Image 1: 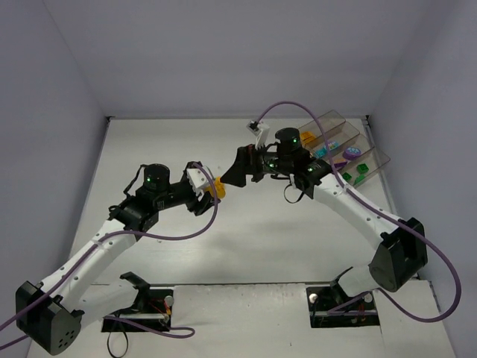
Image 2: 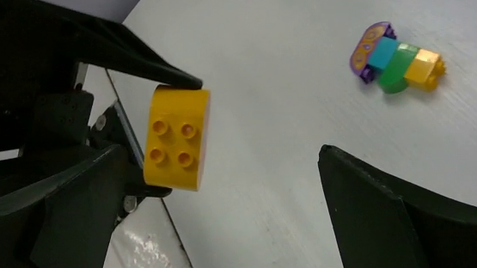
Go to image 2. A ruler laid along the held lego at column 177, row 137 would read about 2.2 in.
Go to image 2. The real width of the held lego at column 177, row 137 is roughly 1.3 in.
